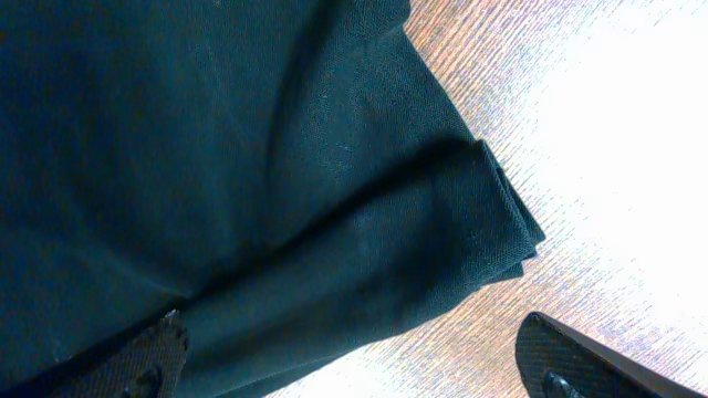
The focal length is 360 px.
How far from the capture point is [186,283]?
8.00 inches

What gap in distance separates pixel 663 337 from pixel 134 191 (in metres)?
0.284

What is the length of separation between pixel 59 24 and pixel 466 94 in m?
0.194

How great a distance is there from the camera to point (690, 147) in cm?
15.4

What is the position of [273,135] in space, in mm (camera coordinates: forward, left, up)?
(174, 37, 30)

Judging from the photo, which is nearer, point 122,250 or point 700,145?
point 700,145

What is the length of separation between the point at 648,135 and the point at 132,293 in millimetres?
278

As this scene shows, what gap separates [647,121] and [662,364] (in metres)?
0.128

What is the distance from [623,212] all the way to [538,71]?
7.8cm

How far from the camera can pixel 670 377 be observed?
186mm

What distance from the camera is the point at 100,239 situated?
202 millimetres

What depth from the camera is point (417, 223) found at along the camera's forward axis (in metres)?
0.175

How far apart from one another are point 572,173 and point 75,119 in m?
0.246

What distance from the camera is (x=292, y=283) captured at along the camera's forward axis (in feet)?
0.630

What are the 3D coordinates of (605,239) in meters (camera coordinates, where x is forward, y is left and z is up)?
(0.169, -0.121, -0.020)

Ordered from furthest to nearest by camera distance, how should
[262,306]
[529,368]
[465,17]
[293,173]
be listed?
[262,306] > [293,173] > [465,17] > [529,368]

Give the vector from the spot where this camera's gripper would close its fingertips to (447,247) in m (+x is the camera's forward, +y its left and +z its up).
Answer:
(0.077, -0.047, 0.011)

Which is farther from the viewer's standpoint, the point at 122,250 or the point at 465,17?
the point at 122,250

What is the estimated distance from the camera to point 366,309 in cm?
19.2

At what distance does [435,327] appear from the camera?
0.635 ft

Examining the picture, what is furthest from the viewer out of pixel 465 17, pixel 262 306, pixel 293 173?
pixel 262 306

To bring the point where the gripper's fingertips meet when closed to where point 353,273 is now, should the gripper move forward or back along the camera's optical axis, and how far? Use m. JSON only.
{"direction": "forward", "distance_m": 0.093}

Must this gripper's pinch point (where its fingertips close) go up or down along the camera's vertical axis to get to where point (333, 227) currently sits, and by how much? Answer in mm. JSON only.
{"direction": "up", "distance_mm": 20}

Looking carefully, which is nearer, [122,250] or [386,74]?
[386,74]

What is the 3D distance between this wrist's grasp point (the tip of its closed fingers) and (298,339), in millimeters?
121

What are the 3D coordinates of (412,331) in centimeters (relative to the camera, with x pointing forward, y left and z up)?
(19.6, -3.4, -7.3)

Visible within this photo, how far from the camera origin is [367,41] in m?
0.156
